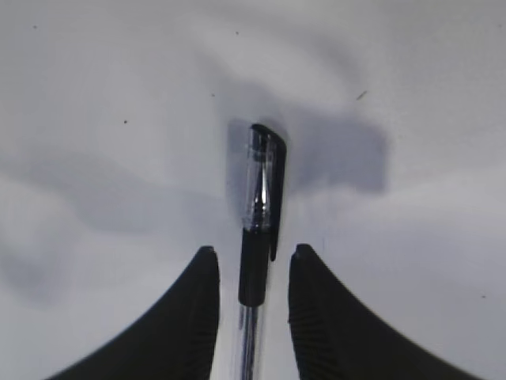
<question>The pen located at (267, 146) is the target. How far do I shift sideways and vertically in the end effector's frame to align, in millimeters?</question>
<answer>right by 6 millimeters, up by 29 millimeters</answer>
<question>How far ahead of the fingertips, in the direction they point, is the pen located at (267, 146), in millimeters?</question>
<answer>about 21 millimeters</answer>
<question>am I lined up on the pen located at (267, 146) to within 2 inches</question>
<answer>yes</answer>
